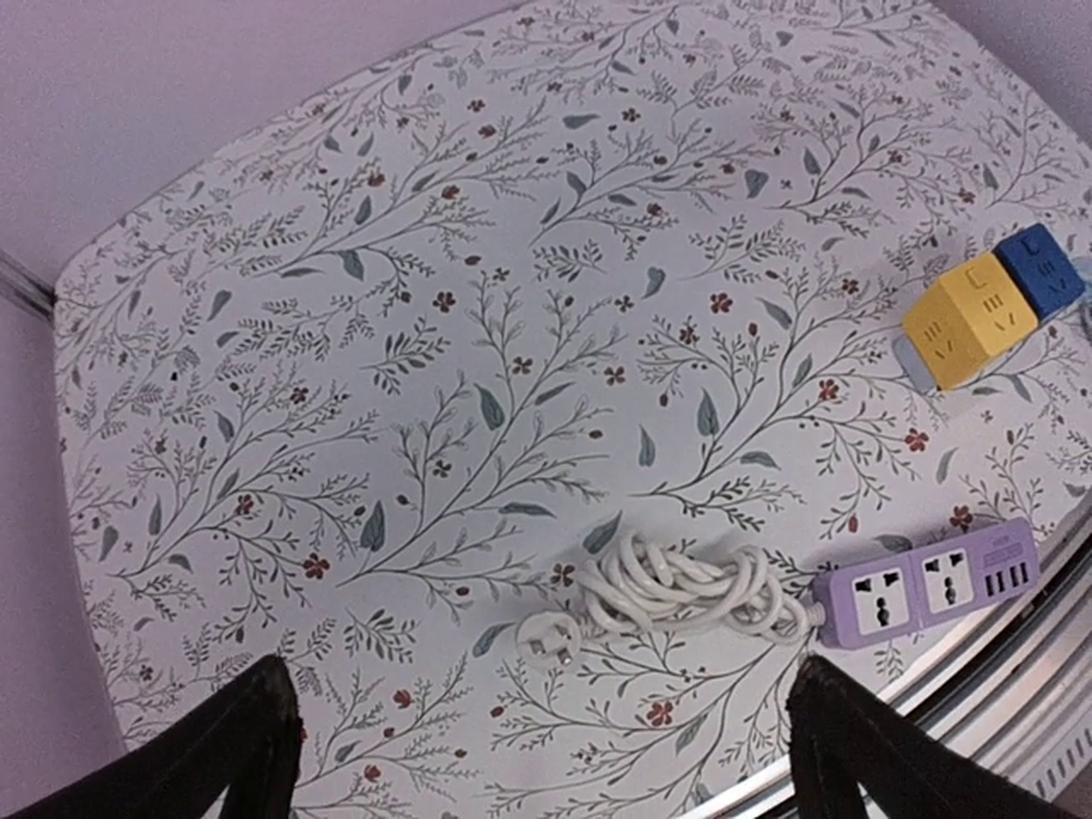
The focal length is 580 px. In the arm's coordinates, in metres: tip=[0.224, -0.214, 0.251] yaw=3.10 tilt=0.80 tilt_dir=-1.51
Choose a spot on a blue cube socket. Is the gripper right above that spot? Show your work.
Blue cube socket: pixel (1041, 268)
Where the gripper would land: (583, 638)
Gap right in the image ≈ 0.315 m
Gap up in the image ≈ 0.198 m
Image right, in the arm's axes = (cos(yaw), sin(yaw)) = (cos(3.10), sin(3.10)) = (-0.999, 0.042)
Image up, in the arm's axes = (-sin(yaw), cos(yaw)) = (-0.042, -0.999)
Move = gap right × image right + gap up × image up = 0.315 × (-0.999, 0.042) + 0.198 × (-0.042, -0.999) = (-0.323, -0.185) m
New position = tip + move = (0.224, -0.214) + (-0.323, -0.185) = (-0.099, -0.399) m
Distance to move = √((-0.323)² + (-0.185)²) = 0.372 m
Lined up (within 0.02 m)? 0.372 ≥ 0.02, so no
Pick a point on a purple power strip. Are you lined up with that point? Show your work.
Purple power strip: pixel (877, 601)
Where the gripper would land: (583, 638)
Gap right in the image ≈ 0.172 m
Gap up in the image ≈ 0.009 m
Image right, in the arm's axes = (cos(yaw), sin(yaw)) = (cos(3.10), sin(3.10)) = (-0.999, 0.042)
Image up, in the arm's axes = (-sin(yaw), cos(yaw)) = (-0.042, -0.999)
Move = gap right × image right + gap up × image up = 0.172 × (-0.999, 0.042) + 0.009 × (-0.042, -0.999) = (-0.172, -0.002) m
New position = tip + move = (0.224, -0.214) + (-0.172, -0.002) = (0.052, -0.216) m
Distance to move = √((-0.172)² + (-0.002)²) = 0.172 m
Lined up (within 0.02 m)? 0.172 ≥ 0.02, so no
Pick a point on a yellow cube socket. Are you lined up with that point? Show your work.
Yellow cube socket: pixel (973, 314)
Where the gripper would land: (583, 638)
Gap right in the image ≈ 0.239 m
Gap up in the image ≈ 0.163 m
Image right, in the arm's axes = (cos(yaw), sin(yaw)) = (cos(3.10), sin(3.10)) = (-0.999, 0.042)
Image up, in the arm's axes = (-sin(yaw), cos(yaw)) = (-0.042, -0.999)
Move = gap right × image right + gap up × image up = 0.239 × (-0.999, 0.042) + 0.163 × (-0.042, -0.999) = (-0.246, -0.153) m
New position = tip + move = (0.224, -0.214) + (-0.246, -0.153) = (-0.022, -0.367) m
Distance to move = √((-0.246)² + (-0.153)²) = 0.290 m
Lined up (within 0.02 m)? 0.290 ≥ 0.02, so no
